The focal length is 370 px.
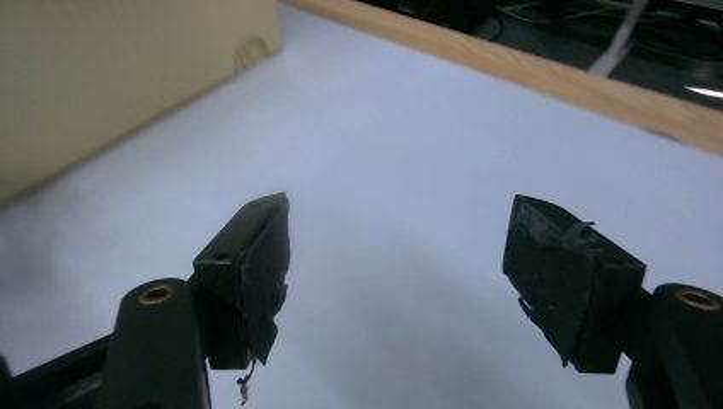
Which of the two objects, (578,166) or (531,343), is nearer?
(531,343)

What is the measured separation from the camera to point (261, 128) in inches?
13.62

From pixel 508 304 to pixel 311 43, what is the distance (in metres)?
0.366

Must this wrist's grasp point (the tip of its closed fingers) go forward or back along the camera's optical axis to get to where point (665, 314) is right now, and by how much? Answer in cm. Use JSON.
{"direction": "back", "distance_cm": 5.1}

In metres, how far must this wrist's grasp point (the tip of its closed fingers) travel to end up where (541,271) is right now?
0.044

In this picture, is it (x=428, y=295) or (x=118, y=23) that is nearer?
(x=428, y=295)

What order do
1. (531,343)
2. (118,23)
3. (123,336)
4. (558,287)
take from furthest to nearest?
(118,23)
(531,343)
(558,287)
(123,336)

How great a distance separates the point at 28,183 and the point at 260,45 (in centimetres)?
23.6

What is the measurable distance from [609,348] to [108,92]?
35.9cm

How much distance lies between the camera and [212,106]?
37.1cm

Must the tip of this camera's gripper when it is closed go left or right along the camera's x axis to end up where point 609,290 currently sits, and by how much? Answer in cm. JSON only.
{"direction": "right", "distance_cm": 3.7}

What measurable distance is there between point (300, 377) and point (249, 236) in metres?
0.157

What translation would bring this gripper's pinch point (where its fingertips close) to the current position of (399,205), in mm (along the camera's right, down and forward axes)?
(21, -6, 168)

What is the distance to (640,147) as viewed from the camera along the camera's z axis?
307 millimetres

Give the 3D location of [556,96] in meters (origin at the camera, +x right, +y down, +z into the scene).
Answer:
(0.195, -0.107, 0.367)

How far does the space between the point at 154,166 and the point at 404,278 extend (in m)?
0.237

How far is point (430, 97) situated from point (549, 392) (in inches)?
10.46

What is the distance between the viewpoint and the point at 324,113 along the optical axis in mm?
355

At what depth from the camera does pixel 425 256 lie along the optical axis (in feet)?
0.824

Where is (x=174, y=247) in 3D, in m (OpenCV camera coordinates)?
(-0.134, 0.032, 0.266)

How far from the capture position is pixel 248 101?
374 mm

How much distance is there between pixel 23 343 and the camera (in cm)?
22.6

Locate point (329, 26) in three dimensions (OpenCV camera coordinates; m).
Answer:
(-0.039, -0.225, 0.467)

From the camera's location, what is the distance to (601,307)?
0.227 feet

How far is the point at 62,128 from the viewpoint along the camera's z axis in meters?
0.287

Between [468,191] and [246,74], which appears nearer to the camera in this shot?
[468,191]

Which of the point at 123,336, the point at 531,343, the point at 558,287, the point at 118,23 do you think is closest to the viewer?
the point at 123,336
